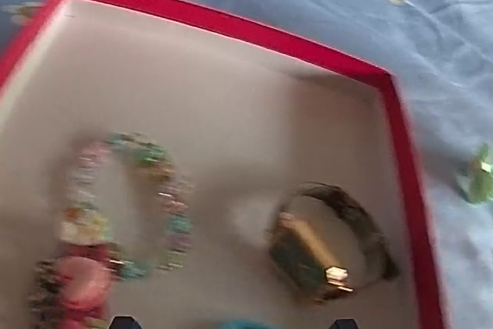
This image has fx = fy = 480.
Side to side, the width of the pink charm @ x=84, y=278 is about 1.7 centimetres.
The distance between the lens and the pink charm @ x=84, y=278 is 16.2 centimetres.
